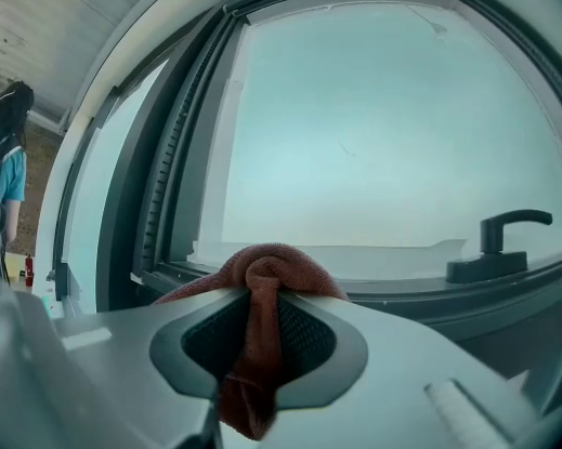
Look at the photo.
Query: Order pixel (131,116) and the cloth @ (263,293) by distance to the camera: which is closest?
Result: the cloth @ (263,293)
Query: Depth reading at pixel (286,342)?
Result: 9.3 cm
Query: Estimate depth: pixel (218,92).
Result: 25.9 cm
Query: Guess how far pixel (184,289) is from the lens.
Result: 10.3 cm
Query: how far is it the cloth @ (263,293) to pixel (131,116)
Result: 93.4 cm
